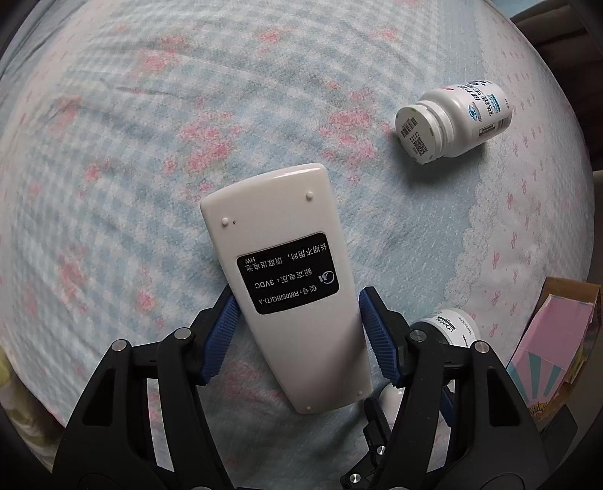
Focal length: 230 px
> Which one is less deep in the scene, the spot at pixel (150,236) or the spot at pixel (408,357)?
The spot at pixel (408,357).
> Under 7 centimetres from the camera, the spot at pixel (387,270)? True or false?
False.
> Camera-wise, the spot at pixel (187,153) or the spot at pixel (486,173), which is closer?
The spot at pixel (187,153).
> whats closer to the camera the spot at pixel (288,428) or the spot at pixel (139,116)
The spot at pixel (139,116).
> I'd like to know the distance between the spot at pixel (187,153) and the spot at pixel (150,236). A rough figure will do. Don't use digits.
Five centimetres.
